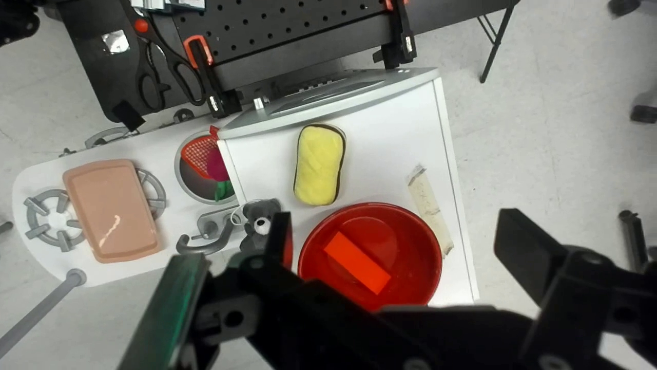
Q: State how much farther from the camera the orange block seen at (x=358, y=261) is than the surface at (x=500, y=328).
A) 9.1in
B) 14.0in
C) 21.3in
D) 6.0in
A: B) 14.0in
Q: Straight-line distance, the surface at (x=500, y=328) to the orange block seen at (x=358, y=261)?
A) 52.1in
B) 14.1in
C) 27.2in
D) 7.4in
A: B) 14.1in
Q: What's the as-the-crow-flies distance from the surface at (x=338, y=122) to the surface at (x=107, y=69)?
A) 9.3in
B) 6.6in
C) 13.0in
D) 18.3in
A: C) 13.0in
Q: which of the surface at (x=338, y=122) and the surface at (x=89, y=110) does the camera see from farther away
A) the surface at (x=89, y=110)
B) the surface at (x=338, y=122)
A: A) the surface at (x=89, y=110)
